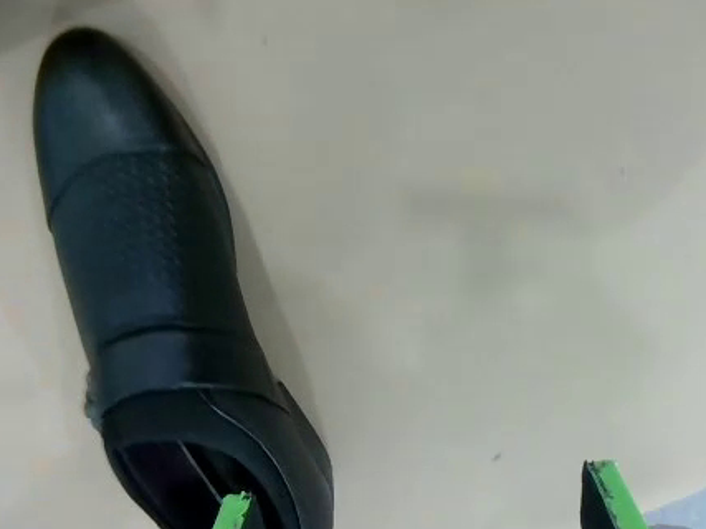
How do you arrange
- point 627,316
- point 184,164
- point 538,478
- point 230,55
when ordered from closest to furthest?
point 184,164 → point 230,55 → point 627,316 → point 538,478

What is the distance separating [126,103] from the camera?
23.3cm

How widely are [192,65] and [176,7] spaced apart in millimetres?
30

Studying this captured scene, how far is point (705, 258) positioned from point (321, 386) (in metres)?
0.22

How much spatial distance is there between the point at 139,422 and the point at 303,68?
166 mm

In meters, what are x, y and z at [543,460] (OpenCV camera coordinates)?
(0.106, 0.112, 0.316)

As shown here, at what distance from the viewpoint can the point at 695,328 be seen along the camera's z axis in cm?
29.3

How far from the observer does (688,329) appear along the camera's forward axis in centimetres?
29.3

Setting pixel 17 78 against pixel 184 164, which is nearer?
pixel 184 164

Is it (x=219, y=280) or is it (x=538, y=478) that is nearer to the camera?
(x=219, y=280)

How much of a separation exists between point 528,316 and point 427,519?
5.38 inches

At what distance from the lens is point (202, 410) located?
205 mm

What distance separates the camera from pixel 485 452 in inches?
12.39

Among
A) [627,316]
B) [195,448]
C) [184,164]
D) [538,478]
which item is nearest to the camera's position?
[195,448]

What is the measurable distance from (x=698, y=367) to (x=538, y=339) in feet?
0.34

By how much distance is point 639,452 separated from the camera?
0.32 m

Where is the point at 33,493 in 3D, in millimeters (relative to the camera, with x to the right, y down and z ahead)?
(-212, 145, 334)

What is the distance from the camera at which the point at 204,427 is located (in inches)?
8.03

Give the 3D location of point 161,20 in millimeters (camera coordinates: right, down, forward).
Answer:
(-92, -114, 259)

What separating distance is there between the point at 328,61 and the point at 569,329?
0.18 metres

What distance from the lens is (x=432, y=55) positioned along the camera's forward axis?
260mm

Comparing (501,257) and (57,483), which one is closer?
(501,257)

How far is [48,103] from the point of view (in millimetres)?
234
